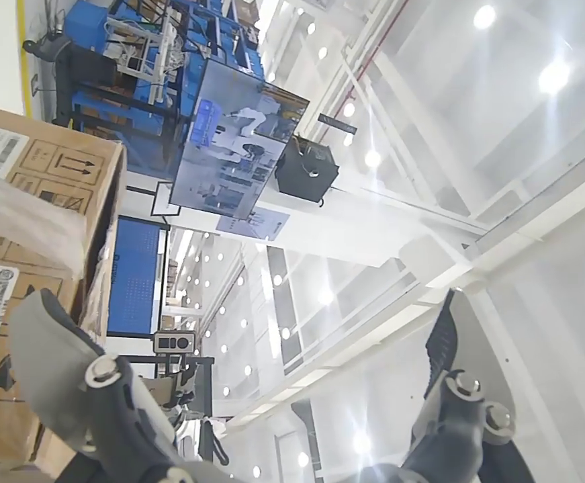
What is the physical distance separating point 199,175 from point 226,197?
1.261ft

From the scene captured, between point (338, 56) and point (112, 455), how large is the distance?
658.4 cm

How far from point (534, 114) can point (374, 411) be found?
15.217 feet

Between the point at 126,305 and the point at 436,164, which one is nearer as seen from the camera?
the point at 126,305

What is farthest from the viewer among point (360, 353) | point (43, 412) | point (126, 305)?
point (360, 353)

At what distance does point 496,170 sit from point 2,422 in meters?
5.393

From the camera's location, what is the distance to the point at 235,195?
130.73 inches

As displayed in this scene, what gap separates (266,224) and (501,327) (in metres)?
3.696

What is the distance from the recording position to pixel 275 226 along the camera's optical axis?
14.775 ft

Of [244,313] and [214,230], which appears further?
[244,313]

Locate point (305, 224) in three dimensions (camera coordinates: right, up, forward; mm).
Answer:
(189, 241, 4604)

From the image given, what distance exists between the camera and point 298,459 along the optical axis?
4834 mm

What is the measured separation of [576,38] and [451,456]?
528.6 cm

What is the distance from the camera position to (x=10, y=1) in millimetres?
1620

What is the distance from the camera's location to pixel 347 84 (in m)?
5.708

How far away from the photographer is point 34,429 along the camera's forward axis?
0.432 feet

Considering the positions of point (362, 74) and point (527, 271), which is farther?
point (362, 74)

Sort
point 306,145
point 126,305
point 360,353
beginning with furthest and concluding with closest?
point 360,353, point 306,145, point 126,305

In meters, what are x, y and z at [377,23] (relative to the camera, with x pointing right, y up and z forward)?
(1.346, 3.454, 5.386)

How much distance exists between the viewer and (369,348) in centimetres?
538.0

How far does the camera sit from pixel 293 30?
6.231 metres

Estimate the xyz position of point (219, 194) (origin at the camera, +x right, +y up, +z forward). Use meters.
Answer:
(-0.723, 0.465, 3.271)

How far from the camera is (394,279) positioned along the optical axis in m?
5.358
